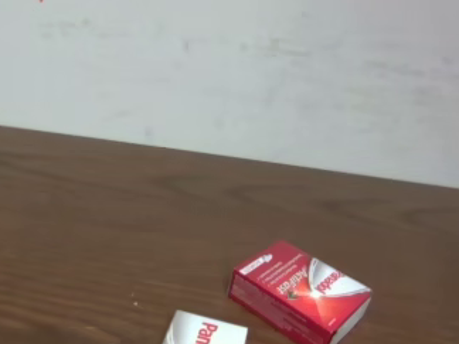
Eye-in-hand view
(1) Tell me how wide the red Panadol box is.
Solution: 3.5 inches
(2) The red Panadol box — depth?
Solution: 13.4 inches
